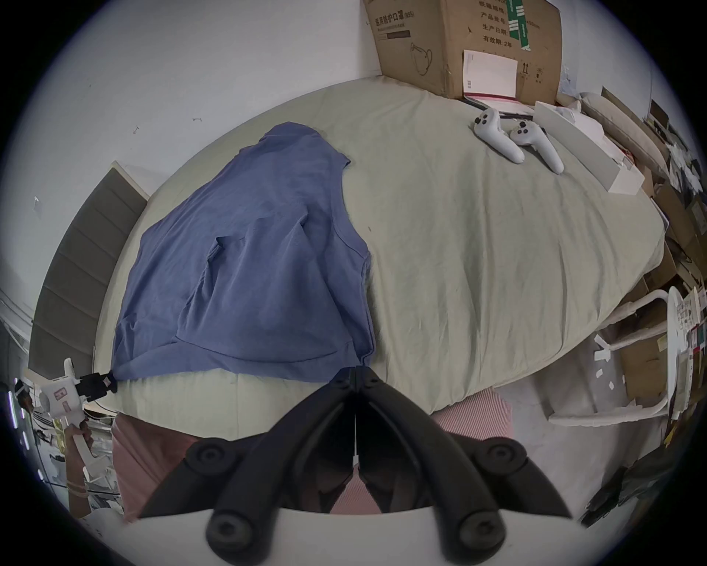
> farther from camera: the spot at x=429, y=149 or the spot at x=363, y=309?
In terms of distance to the camera, between the spot at x=429, y=149 and the spot at x=363, y=309 the larger belongs to the spot at x=429, y=149.
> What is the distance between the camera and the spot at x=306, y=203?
Looking through the camera, the spot at x=306, y=203 is about 26.1 cm away.
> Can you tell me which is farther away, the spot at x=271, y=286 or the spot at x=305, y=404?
Seen from the camera, of the spot at x=271, y=286 and the spot at x=305, y=404 the further one is the spot at x=271, y=286.
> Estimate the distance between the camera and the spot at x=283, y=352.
The depth of the spot at x=283, y=352 is 17.3 cm.
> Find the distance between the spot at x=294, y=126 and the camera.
The distance between the lens and the spot at x=294, y=126 is 37.4 cm.
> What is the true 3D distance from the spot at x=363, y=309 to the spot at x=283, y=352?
The spot at x=283, y=352 lies at a distance from the spot at x=363, y=309 of about 8.1 cm.
